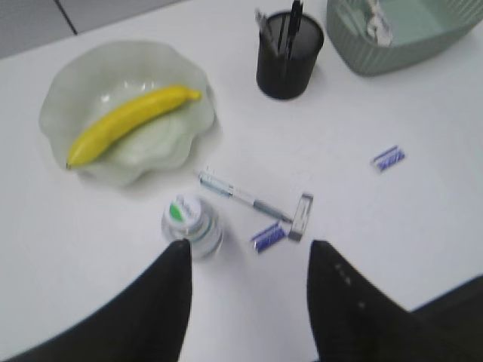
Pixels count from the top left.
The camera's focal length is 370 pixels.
Q1. The bottle near column 190, row 219 — how far ahead of the fingertips along the approach axis?
A1. 17.2 centimetres

Q2. The pen holder near column 284, row 71 — how far ahead of the fingertips along the approach axis?
A2. 38.7 centimetres

Q3. The grey pen near column 208, row 181 — how far ahead of the fingertips along the approach axis?
A3. 35.5 centimetres

Q4. The banana near column 138, row 111 — how far ahead of the fingertips along the approach axis?
A4. 38.3 centimetres

Q5. What side-to-side motion aligns the claw with the banana near column 138, row 111?
A5. 14.1 centimetres left

Q6. How far do I shift left or right to line up with the pen holder near column 284, row 71?
A6. 4.9 centimetres right

Q7. Which way must you shift to be aligned with the grey pen near column 208, row 181: left or right?
A7. left

Q8. is it lined up with the bottle near column 190, row 219 within 4 centimetres or not
(yes/no)
A8. no

